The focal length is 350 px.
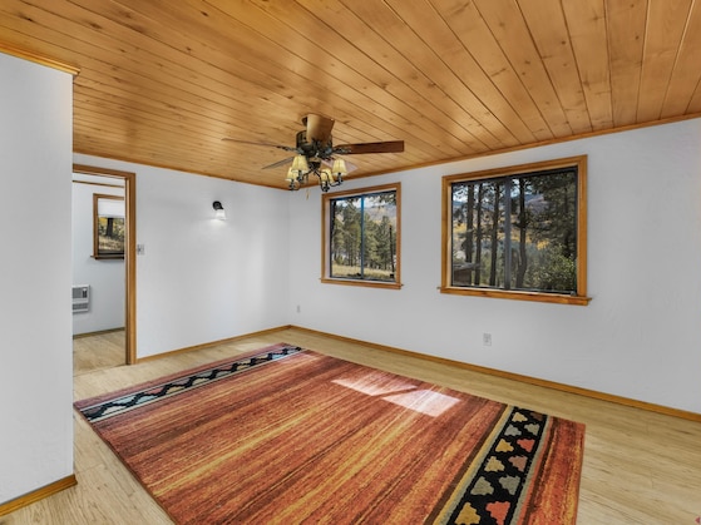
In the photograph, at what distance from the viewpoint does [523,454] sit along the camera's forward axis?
91.3 inches

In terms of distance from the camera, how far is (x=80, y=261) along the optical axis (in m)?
5.09

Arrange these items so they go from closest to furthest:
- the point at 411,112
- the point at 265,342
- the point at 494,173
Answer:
the point at 411,112
the point at 494,173
the point at 265,342

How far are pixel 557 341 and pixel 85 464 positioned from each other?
3.83 meters

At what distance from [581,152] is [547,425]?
2.35 metres

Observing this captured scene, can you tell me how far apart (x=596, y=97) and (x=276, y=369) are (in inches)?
142

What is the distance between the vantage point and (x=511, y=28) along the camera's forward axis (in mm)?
1641

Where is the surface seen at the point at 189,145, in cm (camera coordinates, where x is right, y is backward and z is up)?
(-157, -335, 114)

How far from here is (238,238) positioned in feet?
16.4

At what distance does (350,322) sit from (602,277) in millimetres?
2914

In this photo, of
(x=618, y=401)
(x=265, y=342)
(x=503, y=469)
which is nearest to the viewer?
(x=503, y=469)

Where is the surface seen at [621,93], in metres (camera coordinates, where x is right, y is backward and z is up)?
(1.76, -2.40, 1.10)

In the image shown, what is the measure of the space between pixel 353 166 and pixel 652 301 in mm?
2668

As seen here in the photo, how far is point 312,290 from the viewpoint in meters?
5.40

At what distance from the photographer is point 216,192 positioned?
4.68 meters

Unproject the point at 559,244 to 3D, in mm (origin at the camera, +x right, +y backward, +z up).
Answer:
(1977, -3464, 168)

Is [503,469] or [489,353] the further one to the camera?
[489,353]

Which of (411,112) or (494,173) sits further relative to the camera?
(494,173)

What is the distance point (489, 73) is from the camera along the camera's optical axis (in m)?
2.05

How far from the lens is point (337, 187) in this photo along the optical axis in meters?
5.00

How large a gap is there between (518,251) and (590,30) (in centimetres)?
230

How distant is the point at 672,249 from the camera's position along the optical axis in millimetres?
2920

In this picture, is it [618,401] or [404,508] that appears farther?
[618,401]
